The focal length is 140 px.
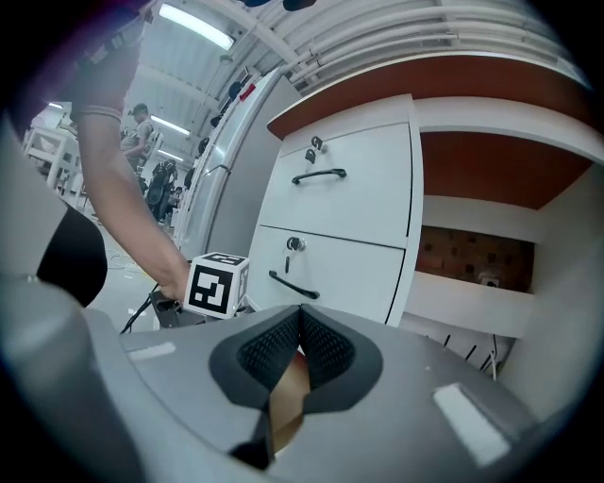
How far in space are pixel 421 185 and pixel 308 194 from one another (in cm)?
17.8

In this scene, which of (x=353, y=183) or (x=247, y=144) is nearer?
(x=353, y=183)

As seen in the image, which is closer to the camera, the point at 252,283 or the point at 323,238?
the point at 323,238

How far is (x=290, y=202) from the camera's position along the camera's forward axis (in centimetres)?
28.3

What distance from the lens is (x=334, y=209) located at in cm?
21.1

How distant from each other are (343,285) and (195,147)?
6.692 m

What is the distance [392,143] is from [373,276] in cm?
19.0

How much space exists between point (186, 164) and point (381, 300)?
797.3cm

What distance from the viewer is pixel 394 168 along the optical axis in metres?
0.161

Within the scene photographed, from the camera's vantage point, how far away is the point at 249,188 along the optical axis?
26.83 inches

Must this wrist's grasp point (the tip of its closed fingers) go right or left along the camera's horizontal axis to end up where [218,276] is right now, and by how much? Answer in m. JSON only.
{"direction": "left", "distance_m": 0.098}

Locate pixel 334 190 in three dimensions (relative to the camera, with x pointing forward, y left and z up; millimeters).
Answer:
(218, -52, 78)

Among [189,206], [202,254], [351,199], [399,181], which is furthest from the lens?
[189,206]

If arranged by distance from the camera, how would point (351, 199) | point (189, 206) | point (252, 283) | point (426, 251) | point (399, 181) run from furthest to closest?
1. point (189, 206)
2. point (426, 251)
3. point (252, 283)
4. point (351, 199)
5. point (399, 181)

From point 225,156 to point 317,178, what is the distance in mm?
564

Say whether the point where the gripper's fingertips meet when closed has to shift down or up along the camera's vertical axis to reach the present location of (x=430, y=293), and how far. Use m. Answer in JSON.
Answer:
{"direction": "down", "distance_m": 0.145}

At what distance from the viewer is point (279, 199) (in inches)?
12.10

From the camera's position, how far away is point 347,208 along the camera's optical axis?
0.647 feet

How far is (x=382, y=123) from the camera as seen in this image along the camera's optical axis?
0.592ft

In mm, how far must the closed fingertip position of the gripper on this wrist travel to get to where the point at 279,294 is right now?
153

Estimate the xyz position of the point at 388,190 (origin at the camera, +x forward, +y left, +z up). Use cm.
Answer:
(16.2, -11.1, 6.2)

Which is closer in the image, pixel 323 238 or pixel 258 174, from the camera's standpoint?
pixel 323 238

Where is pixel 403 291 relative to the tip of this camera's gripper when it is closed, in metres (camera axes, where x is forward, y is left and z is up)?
(0.019, -0.112, -0.002)

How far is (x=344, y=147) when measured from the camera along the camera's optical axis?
0.222 metres

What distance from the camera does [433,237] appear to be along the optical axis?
44.7 cm

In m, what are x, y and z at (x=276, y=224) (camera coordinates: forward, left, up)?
(0.297, 0.055, 0.031)

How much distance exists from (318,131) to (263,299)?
15.17 inches
